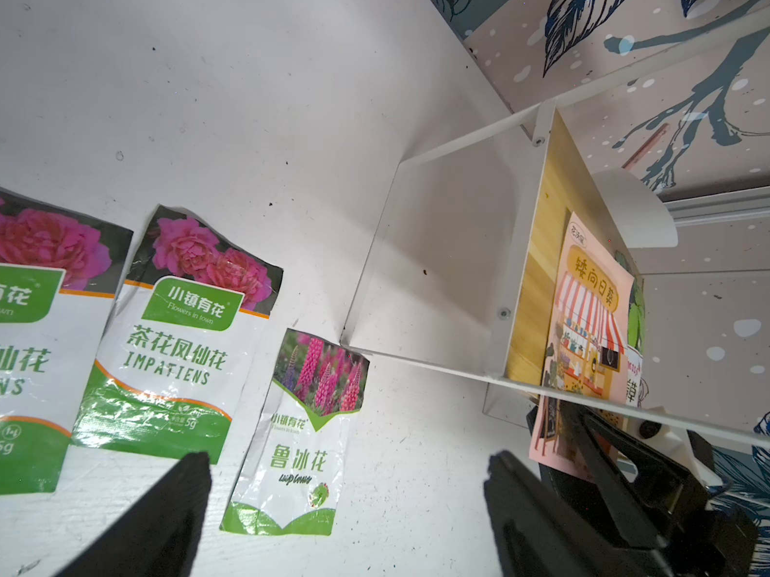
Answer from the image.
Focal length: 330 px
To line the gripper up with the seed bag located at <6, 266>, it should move 0.18 metres left and 0.01 metres up.
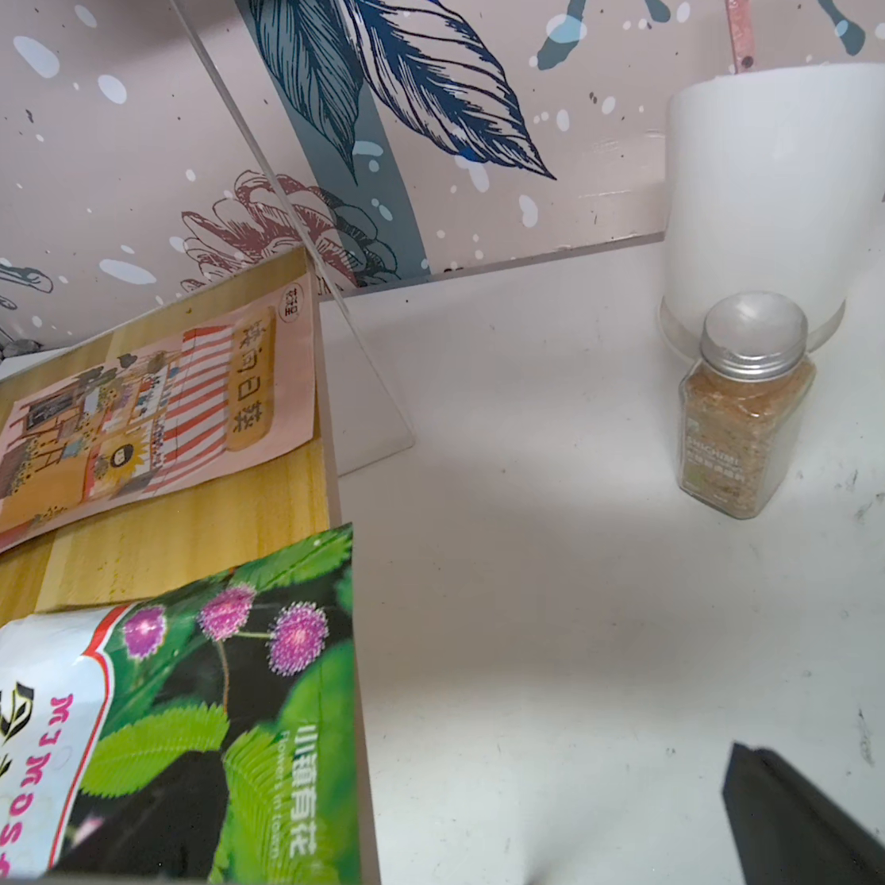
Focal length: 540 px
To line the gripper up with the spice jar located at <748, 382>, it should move 0.12 metres right and 0.01 metres up.
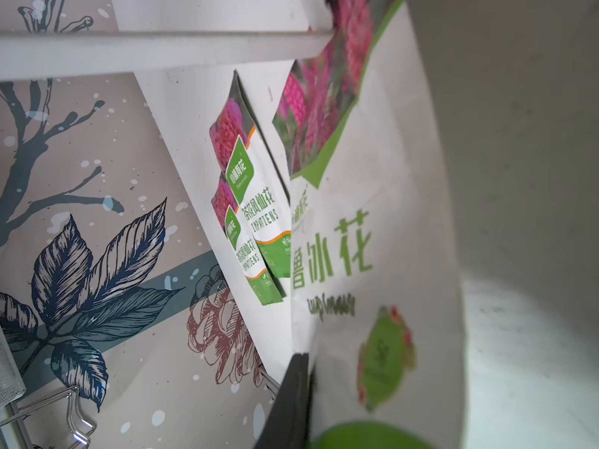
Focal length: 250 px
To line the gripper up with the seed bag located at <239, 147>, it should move 0.06 metres left and 0.05 metres up.
